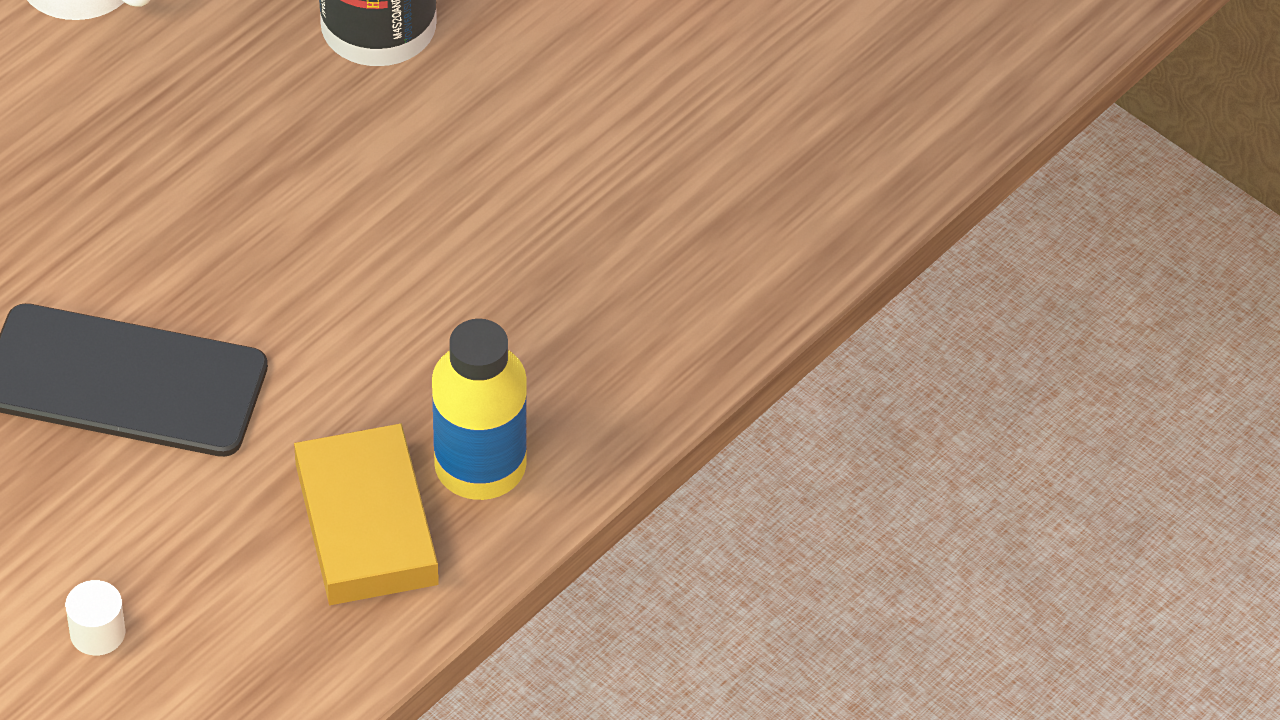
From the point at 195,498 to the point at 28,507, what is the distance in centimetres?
8.7

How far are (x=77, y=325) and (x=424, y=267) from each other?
19.1 cm

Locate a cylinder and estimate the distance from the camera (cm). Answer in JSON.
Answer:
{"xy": [95, 617], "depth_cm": 223.7}

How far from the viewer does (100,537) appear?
2299 mm

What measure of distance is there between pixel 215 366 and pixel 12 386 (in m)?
0.108

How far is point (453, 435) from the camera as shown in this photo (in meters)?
2.277

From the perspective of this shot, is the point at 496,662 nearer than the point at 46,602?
No

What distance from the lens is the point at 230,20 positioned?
2.512 m

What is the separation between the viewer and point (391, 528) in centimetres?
228.0

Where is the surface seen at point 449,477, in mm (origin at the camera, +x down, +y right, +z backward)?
(62, -100, -2311)

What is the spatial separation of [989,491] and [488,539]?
1099 millimetres

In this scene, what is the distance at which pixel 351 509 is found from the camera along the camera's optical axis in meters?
2.287

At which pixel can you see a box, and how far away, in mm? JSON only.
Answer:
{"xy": [366, 514], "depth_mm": 2285}

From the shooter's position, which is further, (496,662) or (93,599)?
(496,662)

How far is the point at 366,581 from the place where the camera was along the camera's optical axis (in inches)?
89.20

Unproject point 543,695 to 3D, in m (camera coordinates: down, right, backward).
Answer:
(0.246, -0.071, -3.229)

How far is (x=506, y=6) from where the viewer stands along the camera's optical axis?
252.2cm

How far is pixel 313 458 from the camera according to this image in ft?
7.564
